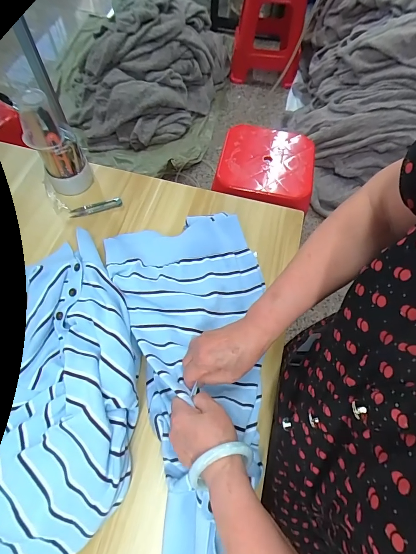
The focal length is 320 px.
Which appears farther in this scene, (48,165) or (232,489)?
(48,165)

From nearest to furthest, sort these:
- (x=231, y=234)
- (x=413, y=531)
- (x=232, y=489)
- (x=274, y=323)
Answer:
(x=413, y=531) < (x=232, y=489) < (x=274, y=323) < (x=231, y=234)

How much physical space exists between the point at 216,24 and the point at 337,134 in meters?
1.493

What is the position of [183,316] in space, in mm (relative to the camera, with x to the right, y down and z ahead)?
(-38, 60, 490)

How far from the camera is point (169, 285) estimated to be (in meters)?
0.514

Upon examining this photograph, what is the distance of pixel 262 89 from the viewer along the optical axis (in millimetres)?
2072

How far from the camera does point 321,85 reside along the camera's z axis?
5.616 ft

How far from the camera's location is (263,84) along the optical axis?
7.039 ft

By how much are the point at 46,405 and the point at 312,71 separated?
7.001 feet

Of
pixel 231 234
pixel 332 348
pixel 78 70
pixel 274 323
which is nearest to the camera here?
pixel 332 348

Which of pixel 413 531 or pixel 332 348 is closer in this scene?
pixel 413 531

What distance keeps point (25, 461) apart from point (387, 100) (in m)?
1.768

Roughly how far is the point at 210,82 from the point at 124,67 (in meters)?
0.514

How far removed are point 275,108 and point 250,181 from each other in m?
1.272

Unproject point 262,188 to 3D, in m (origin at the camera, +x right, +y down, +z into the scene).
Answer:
(0.173, -0.280, 1.007)

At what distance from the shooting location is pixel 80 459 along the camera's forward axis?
1.236ft

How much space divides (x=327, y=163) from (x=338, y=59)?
0.573 m

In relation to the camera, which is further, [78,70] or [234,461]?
[78,70]

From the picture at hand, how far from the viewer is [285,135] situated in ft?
3.676

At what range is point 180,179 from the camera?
1.643 metres

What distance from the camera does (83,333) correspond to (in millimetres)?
487

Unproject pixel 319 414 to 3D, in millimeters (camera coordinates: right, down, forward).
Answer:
(93, 115, 266)

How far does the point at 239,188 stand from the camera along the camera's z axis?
1011 mm
